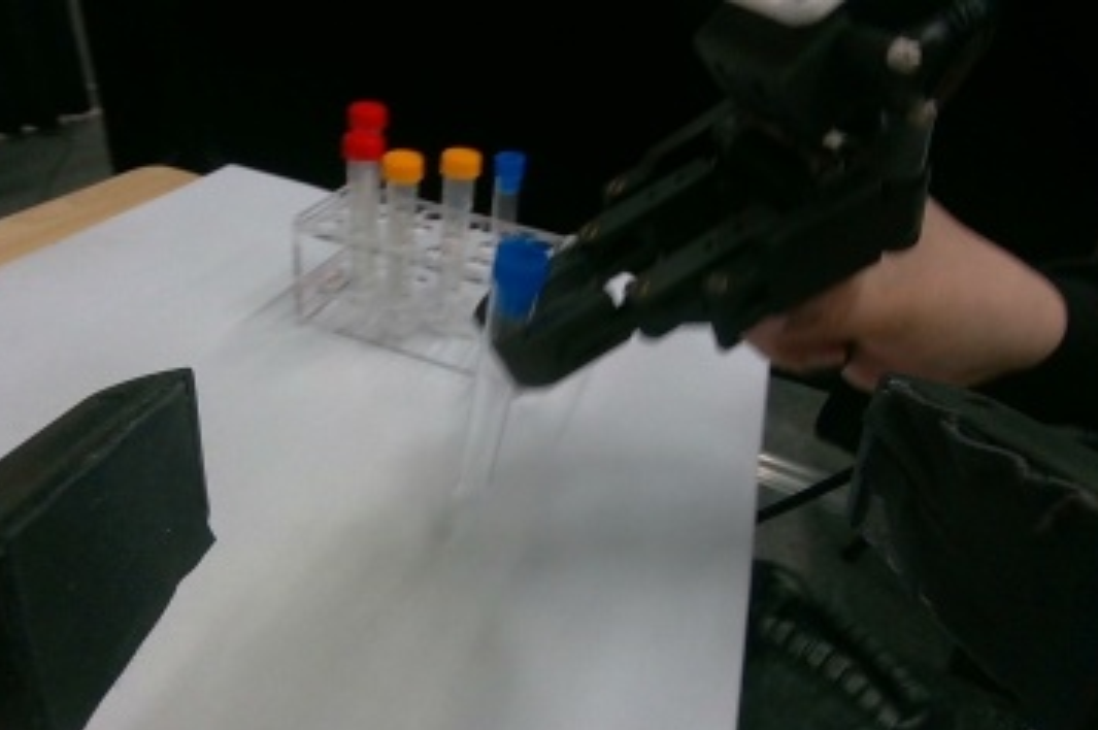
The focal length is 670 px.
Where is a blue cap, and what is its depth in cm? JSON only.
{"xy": [521, 267], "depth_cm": 19.3}
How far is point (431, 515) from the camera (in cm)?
32.0
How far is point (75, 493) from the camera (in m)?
0.064
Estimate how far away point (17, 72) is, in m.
2.113
